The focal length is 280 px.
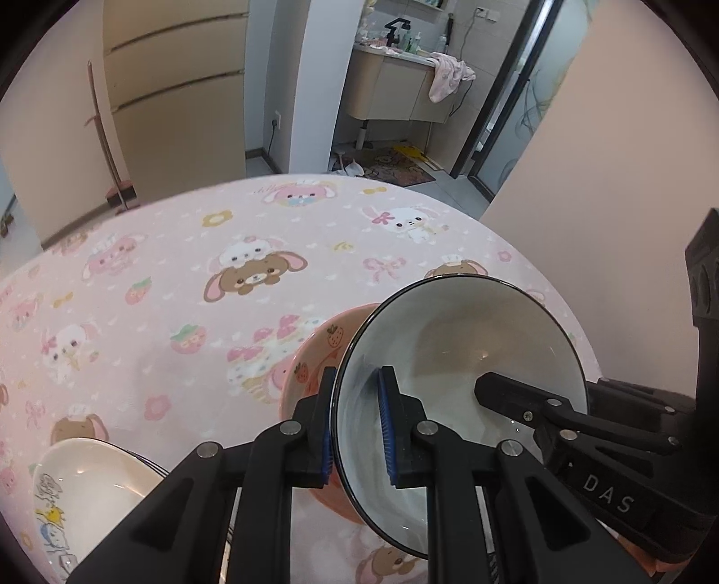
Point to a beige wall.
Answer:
(607,180)

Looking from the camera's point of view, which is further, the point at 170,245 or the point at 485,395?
the point at 170,245

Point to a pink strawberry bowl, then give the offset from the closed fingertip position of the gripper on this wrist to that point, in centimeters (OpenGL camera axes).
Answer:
(315,360), offset (-2.3, 0.5, -1.2)

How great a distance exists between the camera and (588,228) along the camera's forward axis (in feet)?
1.078

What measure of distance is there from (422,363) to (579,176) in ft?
1.431

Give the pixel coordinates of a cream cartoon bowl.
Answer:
(86, 485)

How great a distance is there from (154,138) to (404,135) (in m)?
1.906

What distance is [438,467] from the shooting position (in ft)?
0.200

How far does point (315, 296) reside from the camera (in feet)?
0.780

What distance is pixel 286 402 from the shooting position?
12.2 centimetres

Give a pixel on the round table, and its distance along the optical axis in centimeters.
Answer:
(180, 270), 22.2 centimeters

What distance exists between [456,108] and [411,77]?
0.514 m

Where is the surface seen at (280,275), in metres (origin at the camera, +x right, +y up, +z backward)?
(-0.071, 0.025, -0.242)

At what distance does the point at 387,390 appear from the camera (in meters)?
0.100

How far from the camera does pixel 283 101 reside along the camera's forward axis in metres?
1.040

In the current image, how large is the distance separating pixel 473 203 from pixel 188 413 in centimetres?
200.4

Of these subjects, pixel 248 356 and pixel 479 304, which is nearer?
pixel 479 304

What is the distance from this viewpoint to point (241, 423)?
0.169 metres

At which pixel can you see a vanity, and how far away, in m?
(396, 90), 1.119 m

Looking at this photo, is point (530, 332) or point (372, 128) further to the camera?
point (372, 128)

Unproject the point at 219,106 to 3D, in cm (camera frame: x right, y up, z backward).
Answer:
(-52.1, 73.3, -73.3)

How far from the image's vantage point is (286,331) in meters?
0.215
